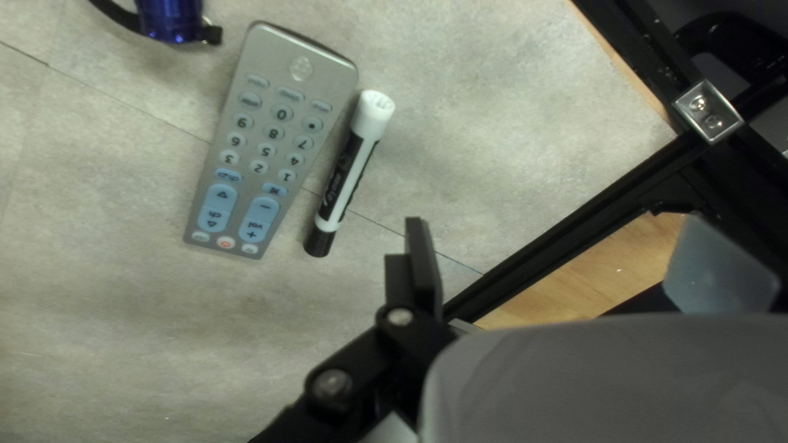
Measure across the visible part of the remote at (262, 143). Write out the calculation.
Physical span ≈ 4.7 cm
Edges: (217, 129), (313, 160)
Apparent span = √((313 - 217)² + (160 - 129)²) = 101 px
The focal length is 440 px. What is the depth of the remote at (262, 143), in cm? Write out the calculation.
Distance from the camera = focal length · physical span / apparent span = 440 · 4.7 / 101 = 20.5 cm
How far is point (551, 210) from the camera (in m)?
0.304
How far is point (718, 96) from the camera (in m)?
0.231
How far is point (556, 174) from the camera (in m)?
0.280
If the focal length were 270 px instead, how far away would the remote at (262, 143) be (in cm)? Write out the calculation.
Distance from the camera = focal length · physical span / apparent span = 270 · 4.7 / 101 = 12.6 cm
